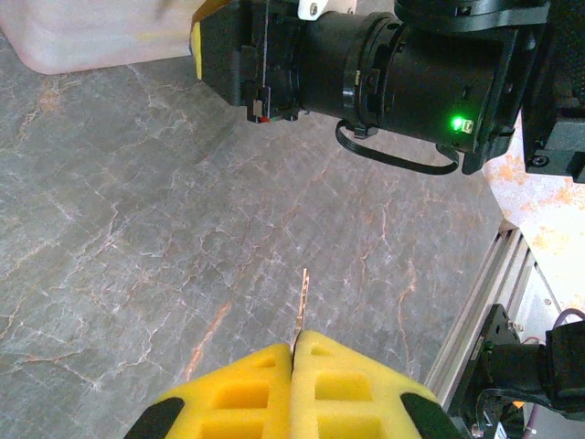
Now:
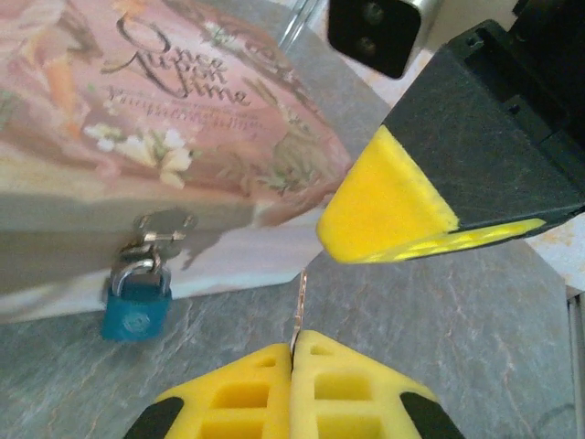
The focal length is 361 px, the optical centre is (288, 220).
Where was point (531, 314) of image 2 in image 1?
[453, 245]
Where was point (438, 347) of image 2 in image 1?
[349, 267]
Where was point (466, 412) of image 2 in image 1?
[354, 320]
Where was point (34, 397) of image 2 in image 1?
out of view
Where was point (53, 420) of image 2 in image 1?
out of view
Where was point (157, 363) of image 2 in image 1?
[79, 263]
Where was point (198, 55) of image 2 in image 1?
out of view
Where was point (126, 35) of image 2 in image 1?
out of view
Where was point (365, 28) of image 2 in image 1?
out of view
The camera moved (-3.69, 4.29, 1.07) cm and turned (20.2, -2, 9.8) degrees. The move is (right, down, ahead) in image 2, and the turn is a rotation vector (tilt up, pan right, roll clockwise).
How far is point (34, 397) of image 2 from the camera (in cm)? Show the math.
Match in image 1: out of view, so can't triangulate
Estimated depth ≈ 13.7 cm
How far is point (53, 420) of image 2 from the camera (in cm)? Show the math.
Match in image 1: out of view, so can't triangulate
Estimated depth ≈ 13.5 cm
